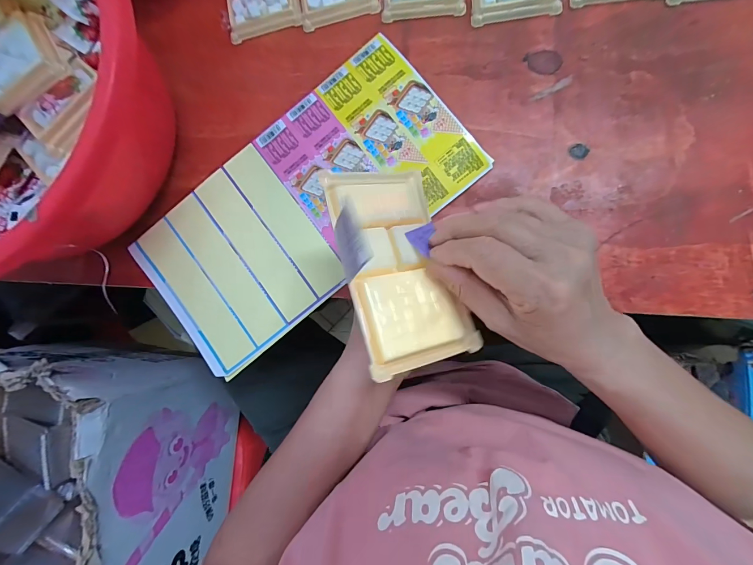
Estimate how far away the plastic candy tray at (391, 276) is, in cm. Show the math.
Endpoints: (366, 173), (428, 364)
Actual size: about 13.4 cm
Apparent size = sqrt((428 - 366)^2 + (364 - 173)^2) = 201 px
Focal length: about 330 px
Depth = focal length * actual size / apparent size = 330 * 13.4 / 201 = 22.0 cm
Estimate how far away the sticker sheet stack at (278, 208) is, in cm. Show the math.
Endpoints: (176, 319), (437, 96)
Actual size: about 33.8 cm
Apparent size = sqrt((437 - 176)^2 + (319 - 96)^2) = 343 px
Depth = focal length * actual size / apparent size = 330 * 33.8 / 343 = 32.5 cm
